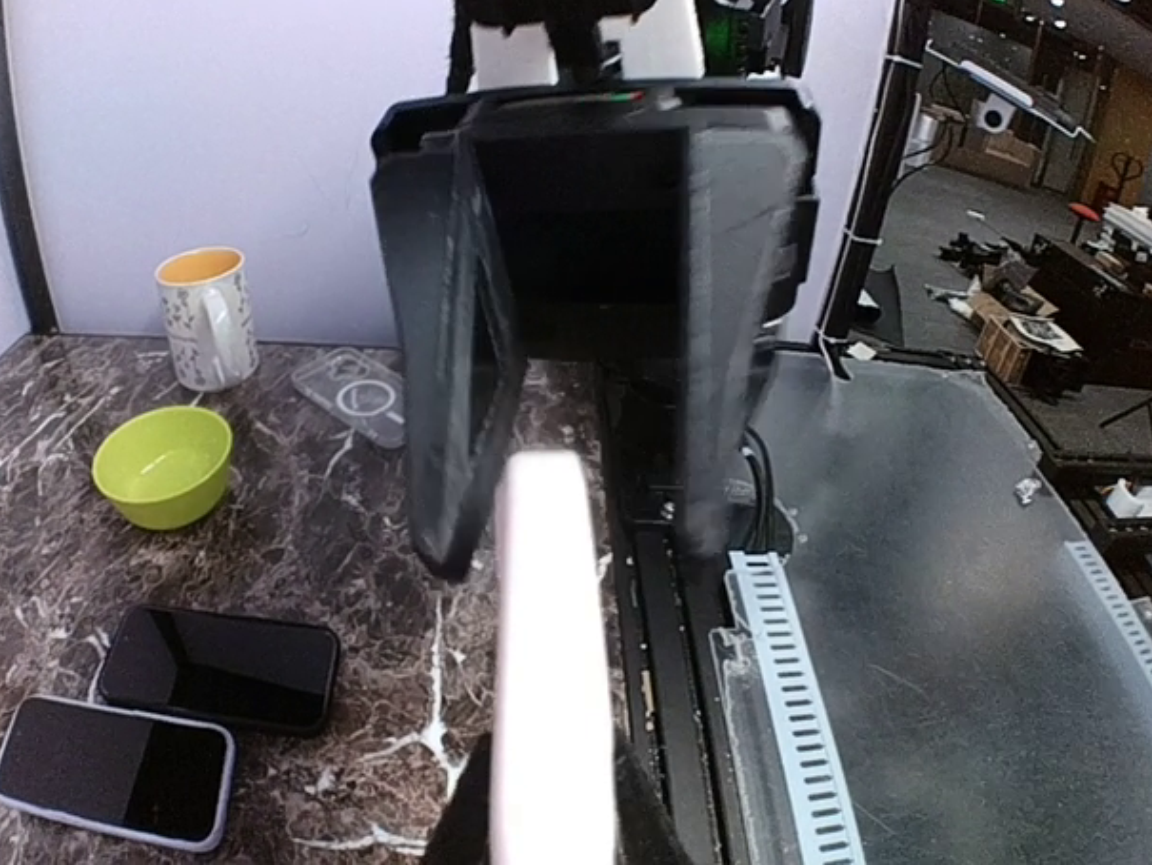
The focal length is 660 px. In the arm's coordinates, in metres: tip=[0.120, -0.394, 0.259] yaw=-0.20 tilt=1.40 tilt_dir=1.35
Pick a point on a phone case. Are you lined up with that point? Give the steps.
Phone case: at (99, 827)
Where the gripper would land if lowered vertically: (554, 756)
Error right in the picture ≈ -0.216 m
Error up in the picture ≈ 0.030 m (measured in the arm's xy plane; from this camera angle, the point appears below the landing spot)
Picture right, in the arm's axes = (cos(yaw), sin(yaw)) = (cos(-0.20), sin(-0.20)) = (0.980, -0.199)
Picture up, in the arm's axes = (-sin(yaw), cos(yaw)) = (0.199, 0.980)
Move = error right × picture right + error up × picture up = -0.216 × (0.980, -0.199) + 0.030 × (0.199, 0.980) = (-0.206, 0.072) m
Goal = tip + move = (0.120, -0.394) + (-0.206, 0.072) = (-0.086, -0.322) m
Distance to move = √((-0.206)² + 0.072²) = 0.218 m
Lined up (within 0.02 m)? 0.218 ≥ 0.02, so no
